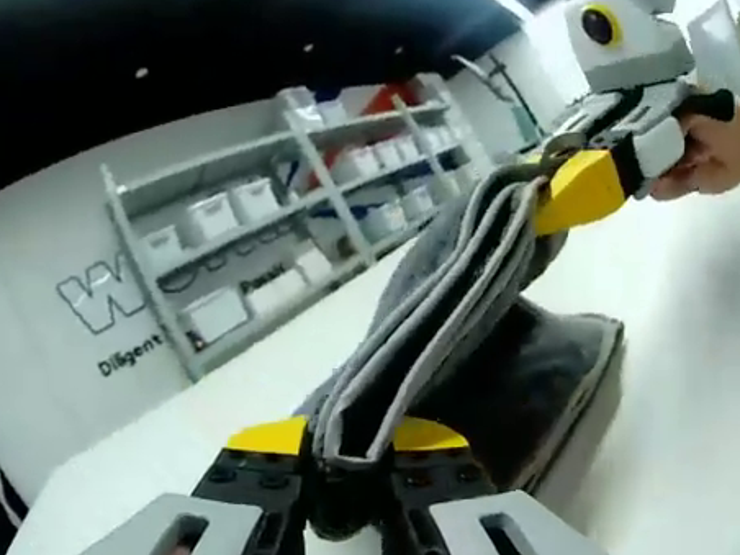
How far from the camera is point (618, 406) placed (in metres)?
0.14

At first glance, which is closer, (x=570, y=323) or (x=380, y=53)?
(x=570, y=323)

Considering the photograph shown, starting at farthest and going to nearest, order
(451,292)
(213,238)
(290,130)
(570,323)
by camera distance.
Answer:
(290,130), (213,238), (570,323), (451,292)

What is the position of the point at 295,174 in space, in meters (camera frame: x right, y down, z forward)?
(-0.688, -0.964, 3.103)

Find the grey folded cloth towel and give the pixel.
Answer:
[464,305]

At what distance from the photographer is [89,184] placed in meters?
1.96

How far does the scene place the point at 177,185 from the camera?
2092mm

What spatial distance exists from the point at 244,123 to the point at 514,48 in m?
4.69

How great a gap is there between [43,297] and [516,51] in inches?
271.00

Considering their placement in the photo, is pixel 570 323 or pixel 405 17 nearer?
pixel 570 323

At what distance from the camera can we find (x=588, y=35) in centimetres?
14.0

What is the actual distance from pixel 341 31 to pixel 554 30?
3900 millimetres

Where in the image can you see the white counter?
(726,379)

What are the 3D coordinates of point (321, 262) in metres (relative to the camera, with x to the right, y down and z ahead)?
(-0.376, -0.115, 2.700)

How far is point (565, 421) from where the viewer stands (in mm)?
150

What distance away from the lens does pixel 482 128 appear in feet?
17.37

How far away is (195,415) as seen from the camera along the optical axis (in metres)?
0.53

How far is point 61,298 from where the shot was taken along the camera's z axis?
1.69 meters

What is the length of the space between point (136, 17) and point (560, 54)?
576.1 cm
